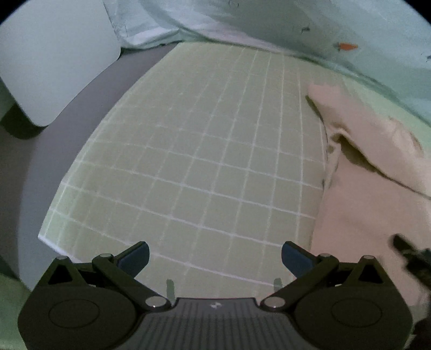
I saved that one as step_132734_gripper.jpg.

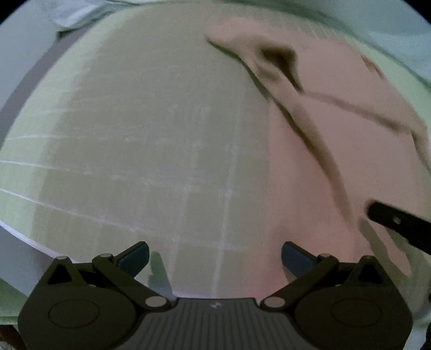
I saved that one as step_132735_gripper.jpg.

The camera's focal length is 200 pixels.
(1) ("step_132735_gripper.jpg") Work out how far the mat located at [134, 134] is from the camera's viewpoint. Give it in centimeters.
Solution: It's roughly 18.3 cm from the lens.
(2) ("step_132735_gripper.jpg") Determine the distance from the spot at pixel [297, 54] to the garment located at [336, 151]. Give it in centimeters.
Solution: Close to 18.4 cm.
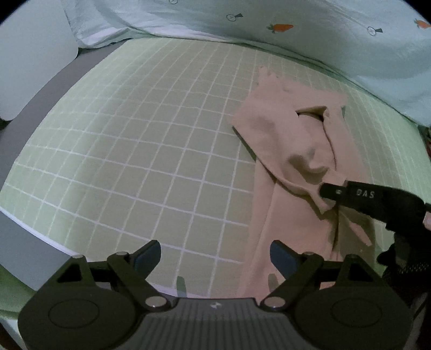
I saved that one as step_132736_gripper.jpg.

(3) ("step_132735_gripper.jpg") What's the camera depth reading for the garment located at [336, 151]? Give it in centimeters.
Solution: The depth is 17.6 cm.
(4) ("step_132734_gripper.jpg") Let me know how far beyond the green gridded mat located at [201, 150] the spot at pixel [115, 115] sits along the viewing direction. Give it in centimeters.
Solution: Estimated 5.0 cm.
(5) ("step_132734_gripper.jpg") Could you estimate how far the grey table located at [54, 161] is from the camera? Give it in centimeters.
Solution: It's about 28.4 cm away.
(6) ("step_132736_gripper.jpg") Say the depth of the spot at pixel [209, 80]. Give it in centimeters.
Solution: Its depth is about 38.7 cm.
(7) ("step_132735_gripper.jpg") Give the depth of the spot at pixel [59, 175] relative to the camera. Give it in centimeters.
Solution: 17.0 cm.
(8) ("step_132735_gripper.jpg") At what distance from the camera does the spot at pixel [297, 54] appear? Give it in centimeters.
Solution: Its depth is about 23.8 cm.
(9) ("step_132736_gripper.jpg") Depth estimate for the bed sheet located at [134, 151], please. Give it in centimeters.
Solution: It's 28.8 cm away.
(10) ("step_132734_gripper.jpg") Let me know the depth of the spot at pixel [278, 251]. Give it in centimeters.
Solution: Depth: 20.6 cm.
